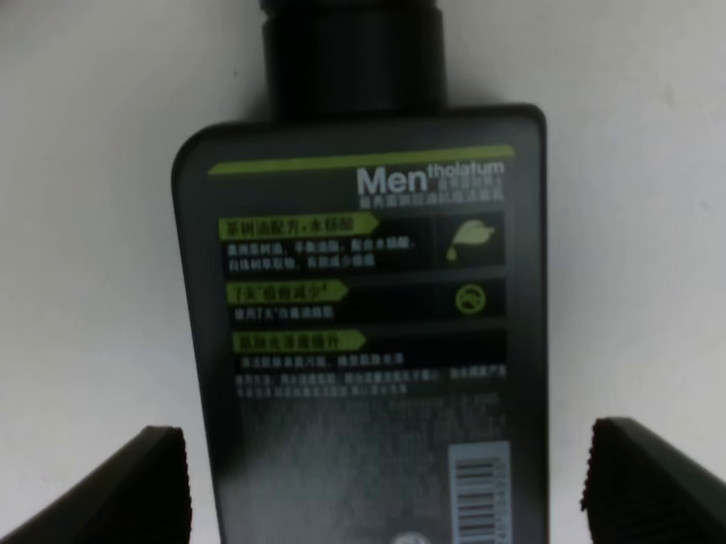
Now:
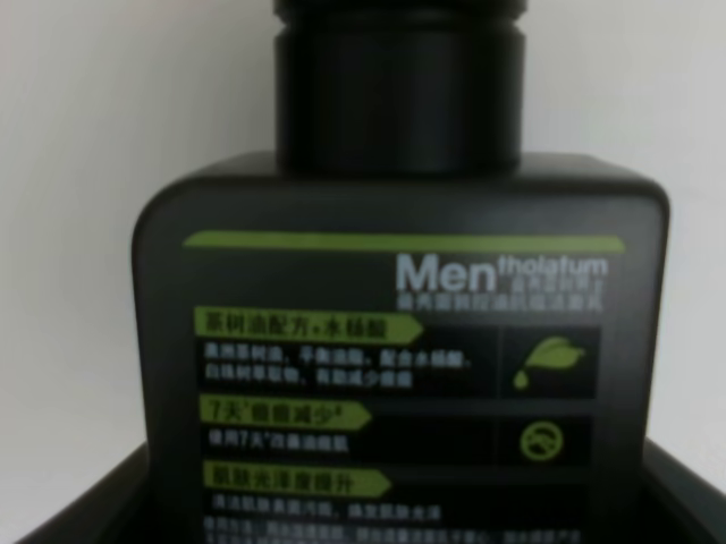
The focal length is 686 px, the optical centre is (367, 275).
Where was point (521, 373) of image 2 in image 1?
moved
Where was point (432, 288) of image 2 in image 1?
moved
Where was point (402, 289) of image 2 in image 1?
moved
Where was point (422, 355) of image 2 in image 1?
moved
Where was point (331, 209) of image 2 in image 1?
moved
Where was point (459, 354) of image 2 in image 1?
moved
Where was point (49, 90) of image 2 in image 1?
out of view
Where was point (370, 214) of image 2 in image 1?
moved
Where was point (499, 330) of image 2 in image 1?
moved
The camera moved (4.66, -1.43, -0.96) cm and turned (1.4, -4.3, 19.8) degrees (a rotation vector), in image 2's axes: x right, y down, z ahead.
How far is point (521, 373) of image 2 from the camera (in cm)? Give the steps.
Match in image 1: it moved, so can't triangulate
Depth ≈ 7.9 cm
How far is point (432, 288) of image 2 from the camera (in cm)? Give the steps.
Match in image 1: it moved, so can't triangulate
Depth ≈ 7.6 cm
